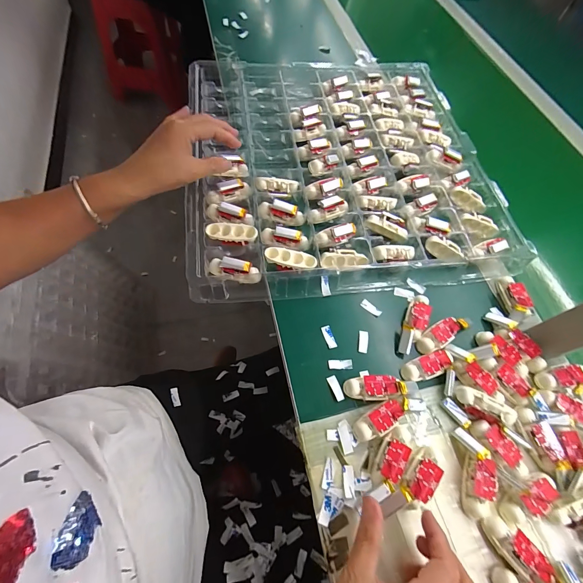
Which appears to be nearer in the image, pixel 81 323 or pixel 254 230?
pixel 254 230

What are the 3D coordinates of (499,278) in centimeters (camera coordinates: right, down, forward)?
(28.5, -1.7, 41.8)

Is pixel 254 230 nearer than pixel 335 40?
Yes

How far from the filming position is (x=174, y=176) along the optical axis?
0.354 meters

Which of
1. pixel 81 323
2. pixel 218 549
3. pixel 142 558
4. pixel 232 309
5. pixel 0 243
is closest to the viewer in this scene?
pixel 142 558

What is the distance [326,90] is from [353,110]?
7.7 cm

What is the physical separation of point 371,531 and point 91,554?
21.7 centimetres

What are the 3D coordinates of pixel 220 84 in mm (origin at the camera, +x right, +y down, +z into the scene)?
(-133, -388, 572)

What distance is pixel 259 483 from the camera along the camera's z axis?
0.549 metres

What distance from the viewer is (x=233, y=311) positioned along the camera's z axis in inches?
46.31

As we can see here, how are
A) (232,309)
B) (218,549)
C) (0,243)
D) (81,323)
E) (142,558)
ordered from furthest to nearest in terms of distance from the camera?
(232,309), (81,323), (218,549), (0,243), (142,558)

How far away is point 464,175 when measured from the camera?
476mm

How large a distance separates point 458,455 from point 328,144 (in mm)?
454

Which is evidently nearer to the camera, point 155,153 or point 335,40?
point 155,153

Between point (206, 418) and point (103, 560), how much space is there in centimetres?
23.0

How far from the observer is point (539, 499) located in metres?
0.289

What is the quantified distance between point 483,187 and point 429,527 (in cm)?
46.1

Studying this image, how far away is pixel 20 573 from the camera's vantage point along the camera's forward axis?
0.189m

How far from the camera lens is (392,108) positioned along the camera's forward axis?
1.808 feet

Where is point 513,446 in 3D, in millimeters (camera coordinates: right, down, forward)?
(225, 157, 309)

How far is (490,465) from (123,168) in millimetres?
495

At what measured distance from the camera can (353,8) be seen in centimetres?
129.5

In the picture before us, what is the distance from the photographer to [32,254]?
0.337 metres
